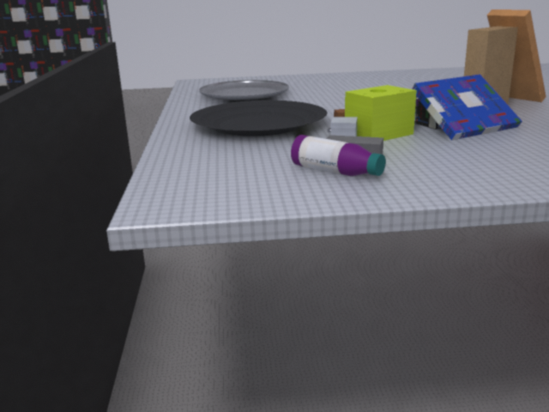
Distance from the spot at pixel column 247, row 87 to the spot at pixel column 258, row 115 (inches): 13.4
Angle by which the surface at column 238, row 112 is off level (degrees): 17
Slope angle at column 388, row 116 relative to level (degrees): 90
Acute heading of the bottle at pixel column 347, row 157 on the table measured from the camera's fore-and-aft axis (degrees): 51
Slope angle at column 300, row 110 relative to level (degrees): 22
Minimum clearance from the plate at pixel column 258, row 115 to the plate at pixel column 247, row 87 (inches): 3.5
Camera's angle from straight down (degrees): 68
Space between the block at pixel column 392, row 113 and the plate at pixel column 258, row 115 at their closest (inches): 1.9
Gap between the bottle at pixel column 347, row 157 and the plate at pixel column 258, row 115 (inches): 4.8
